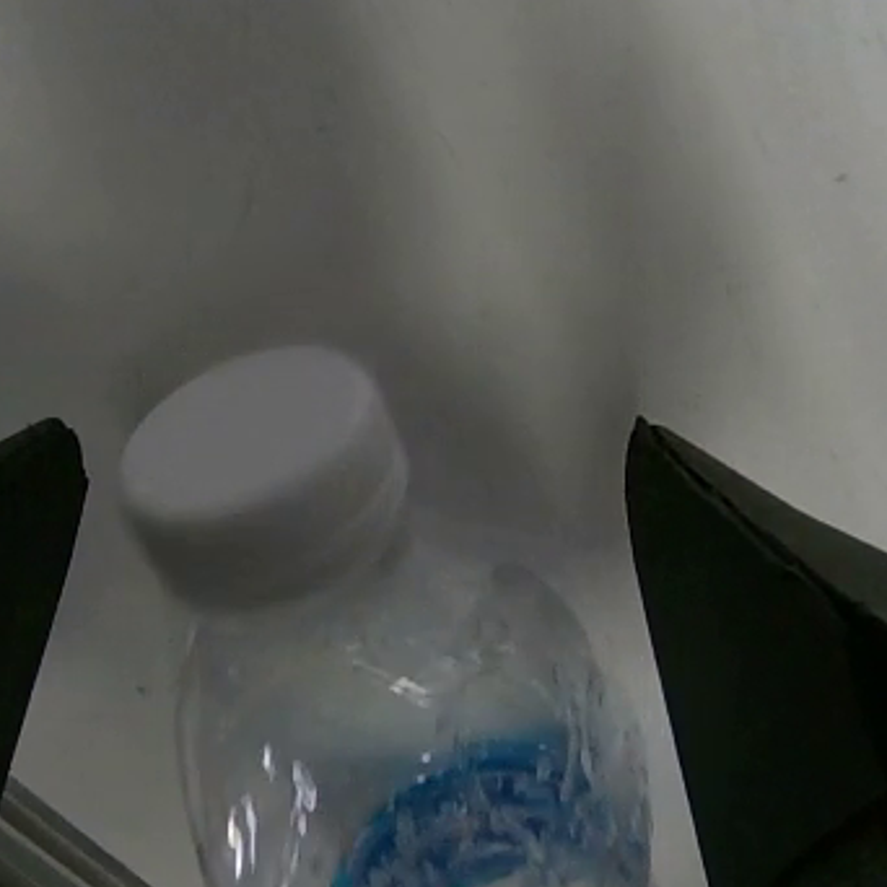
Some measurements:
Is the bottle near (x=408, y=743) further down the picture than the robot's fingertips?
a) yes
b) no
a)

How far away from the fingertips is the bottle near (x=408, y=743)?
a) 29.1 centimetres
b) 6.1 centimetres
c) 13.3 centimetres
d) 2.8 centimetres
b)

